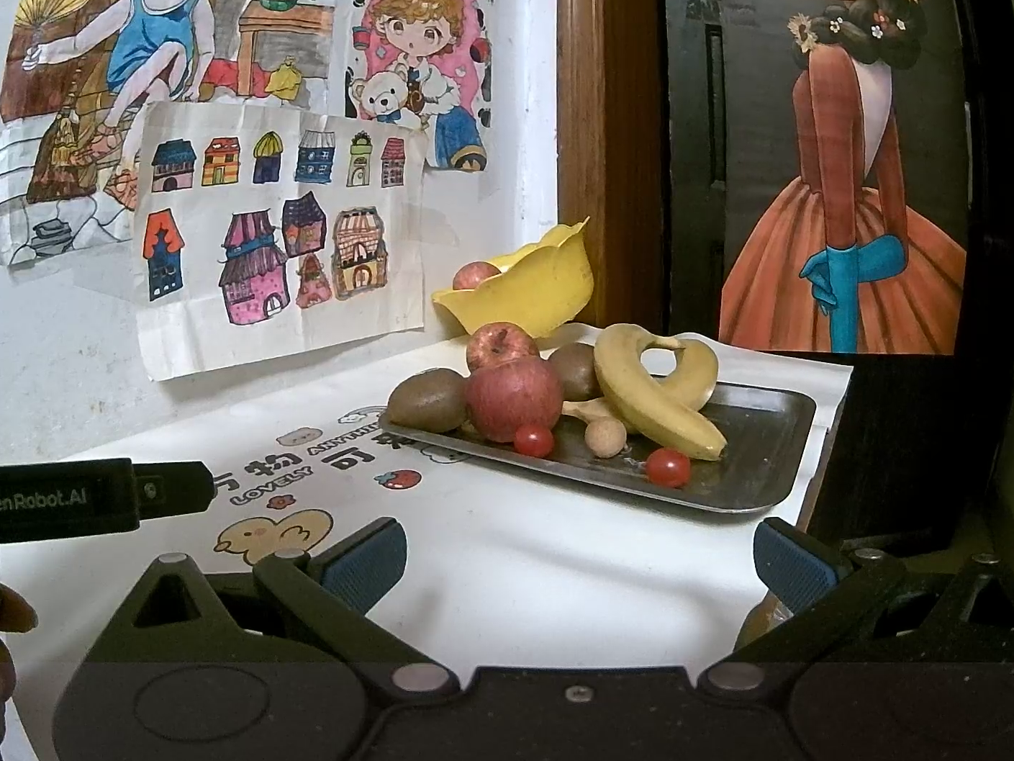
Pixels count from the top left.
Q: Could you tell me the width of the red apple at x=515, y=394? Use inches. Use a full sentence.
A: The breadth of the red apple at x=515, y=394 is about 1.7 inches.
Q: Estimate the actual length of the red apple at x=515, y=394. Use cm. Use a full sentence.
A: End to end, the red apple at x=515, y=394 spans about 6.6 centimeters.
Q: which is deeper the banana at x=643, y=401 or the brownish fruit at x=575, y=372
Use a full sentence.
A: Of the pair the banana at x=643, y=401 and the brownish fruit at x=575, y=372, the one farther out is the brownish fruit.
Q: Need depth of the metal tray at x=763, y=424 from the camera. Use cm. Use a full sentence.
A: The distance from the camera to the metal tray at x=763, y=424 is 39.0 centimeters.
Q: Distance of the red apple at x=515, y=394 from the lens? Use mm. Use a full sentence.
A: Relative to the camera, the red apple at x=515, y=394 sits at a depth of 356 millimeters.
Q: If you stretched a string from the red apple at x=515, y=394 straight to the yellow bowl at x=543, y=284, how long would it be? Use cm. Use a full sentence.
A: The red apple at x=515, y=394 and the yellow bowl at x=543, y=284 are 25.7 centimeters apart.
